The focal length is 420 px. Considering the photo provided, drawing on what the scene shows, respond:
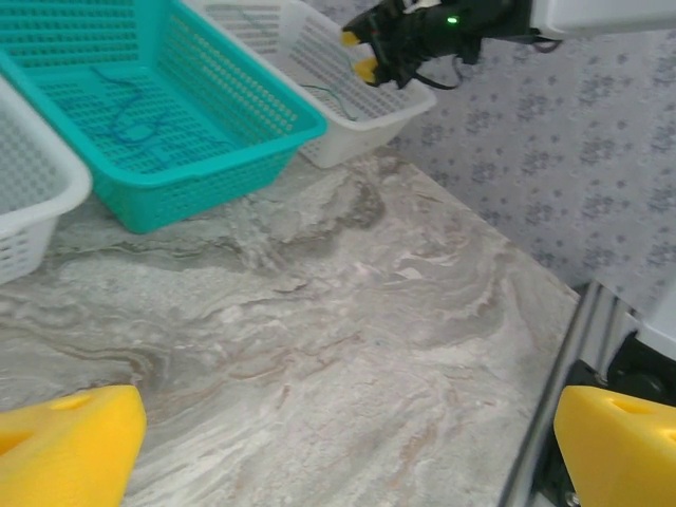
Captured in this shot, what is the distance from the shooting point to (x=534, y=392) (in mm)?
464

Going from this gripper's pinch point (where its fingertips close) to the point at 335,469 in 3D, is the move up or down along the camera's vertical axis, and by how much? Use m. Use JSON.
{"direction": "down", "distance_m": 0.138}

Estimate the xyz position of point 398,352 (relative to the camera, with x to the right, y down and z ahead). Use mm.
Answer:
(58, 102, 432)

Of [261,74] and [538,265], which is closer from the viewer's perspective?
[261,74]

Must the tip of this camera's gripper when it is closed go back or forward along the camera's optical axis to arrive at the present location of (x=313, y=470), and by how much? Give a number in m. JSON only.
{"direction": "forward", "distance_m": 0.231}

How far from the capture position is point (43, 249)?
32.4 centimetres

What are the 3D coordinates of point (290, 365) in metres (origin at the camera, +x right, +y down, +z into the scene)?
(-0.047, 0.102, 0.377)

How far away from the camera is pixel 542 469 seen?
1.303 ft

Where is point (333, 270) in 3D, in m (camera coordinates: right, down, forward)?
(-0.011, 0.019, 0.477)

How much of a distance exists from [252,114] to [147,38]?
20.9cm

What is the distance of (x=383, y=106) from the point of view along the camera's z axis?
0.713 metres

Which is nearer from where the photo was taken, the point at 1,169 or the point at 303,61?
the point at 1,169

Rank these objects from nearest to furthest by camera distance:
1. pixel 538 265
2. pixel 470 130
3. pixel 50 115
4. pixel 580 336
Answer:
pixel 50 115 → pixel 580 336 → pixel 538 265 → pixel 470 130

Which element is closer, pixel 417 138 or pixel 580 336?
pixel 580 336

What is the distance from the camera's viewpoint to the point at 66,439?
0.070 metres

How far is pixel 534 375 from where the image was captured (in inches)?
18.97

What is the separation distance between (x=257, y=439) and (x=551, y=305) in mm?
456

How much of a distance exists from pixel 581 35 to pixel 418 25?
177mm

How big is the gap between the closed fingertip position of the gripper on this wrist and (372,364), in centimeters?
32.7

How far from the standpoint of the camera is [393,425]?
37.5 cm

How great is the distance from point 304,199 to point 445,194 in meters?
0.260

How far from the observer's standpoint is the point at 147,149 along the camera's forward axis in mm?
492

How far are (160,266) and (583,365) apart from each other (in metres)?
0.505

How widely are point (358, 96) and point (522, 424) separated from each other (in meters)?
0.572

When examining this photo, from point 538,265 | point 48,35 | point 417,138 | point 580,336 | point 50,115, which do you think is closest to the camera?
point 50,115

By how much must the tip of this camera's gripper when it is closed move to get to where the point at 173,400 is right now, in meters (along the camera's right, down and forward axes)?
(-0.133, 0.079, 0.228)

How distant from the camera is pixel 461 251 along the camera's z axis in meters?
0.593
